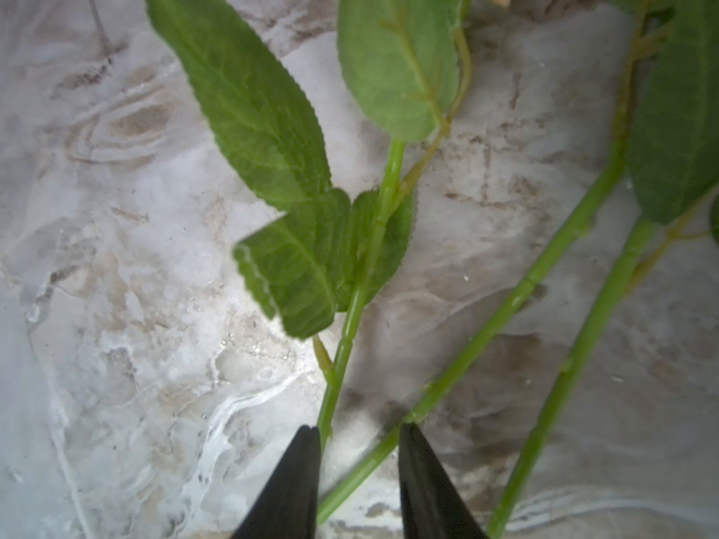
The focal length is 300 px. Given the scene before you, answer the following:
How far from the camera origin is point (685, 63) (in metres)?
0.08

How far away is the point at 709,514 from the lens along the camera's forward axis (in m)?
0.10

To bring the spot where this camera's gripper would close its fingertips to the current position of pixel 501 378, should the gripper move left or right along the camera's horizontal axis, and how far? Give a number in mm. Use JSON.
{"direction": "right", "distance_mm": 51}

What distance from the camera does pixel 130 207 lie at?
12.8 cm

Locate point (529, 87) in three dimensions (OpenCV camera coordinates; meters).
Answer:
(0.057, -0.057, 0.101)

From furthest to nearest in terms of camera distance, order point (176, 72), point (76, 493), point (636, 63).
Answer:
1. point (76, 493)
2. point (176, 72)
3. point (636, 63)

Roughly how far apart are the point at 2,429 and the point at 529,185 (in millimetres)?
257

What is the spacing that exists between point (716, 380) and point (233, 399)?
0.17 metres

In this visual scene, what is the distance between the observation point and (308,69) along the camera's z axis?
112 mm

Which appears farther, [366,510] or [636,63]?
[366,510]

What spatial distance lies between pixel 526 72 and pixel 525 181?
0.03 m

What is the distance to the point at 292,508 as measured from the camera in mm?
64

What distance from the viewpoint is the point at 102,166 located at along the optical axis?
0.13 m

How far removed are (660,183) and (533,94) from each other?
0.146 feet

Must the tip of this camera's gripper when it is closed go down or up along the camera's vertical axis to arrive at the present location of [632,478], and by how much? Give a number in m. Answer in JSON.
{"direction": "down", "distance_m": 0.017}

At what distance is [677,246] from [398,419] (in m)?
0.11

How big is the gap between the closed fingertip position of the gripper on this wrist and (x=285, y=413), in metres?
0.04

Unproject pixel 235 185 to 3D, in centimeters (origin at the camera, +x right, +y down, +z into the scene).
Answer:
(-4.9, -3.1, 12.0)

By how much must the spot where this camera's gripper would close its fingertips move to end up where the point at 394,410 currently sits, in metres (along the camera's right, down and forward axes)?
(0.013, 0.000, 0.021)

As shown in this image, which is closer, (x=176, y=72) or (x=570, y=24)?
(x=570, y=24)

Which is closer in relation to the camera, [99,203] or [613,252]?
[613,252]

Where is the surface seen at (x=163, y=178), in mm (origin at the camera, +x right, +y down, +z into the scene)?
(-81, -35, 125)

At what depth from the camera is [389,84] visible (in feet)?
0.24

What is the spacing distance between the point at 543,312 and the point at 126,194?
0.17 meters

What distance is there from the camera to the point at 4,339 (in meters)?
0.14

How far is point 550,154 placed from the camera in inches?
4.00

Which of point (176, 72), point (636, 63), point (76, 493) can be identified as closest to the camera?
point (636, 63)
